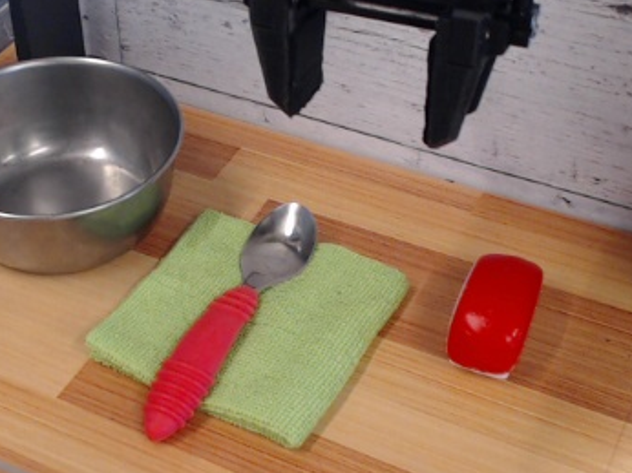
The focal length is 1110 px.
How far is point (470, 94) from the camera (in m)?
0.344
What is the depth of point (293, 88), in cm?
37.9
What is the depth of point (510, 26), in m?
0.332
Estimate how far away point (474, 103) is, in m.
0.370
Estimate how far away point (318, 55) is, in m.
0.390
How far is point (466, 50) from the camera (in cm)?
33.3
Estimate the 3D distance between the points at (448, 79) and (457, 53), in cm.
1.0
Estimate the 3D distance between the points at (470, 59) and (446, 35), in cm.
1.0
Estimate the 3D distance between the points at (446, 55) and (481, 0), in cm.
1.9
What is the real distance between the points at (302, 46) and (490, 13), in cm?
7.0
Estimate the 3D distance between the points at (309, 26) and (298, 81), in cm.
1.9
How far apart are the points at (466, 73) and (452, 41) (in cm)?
1.1
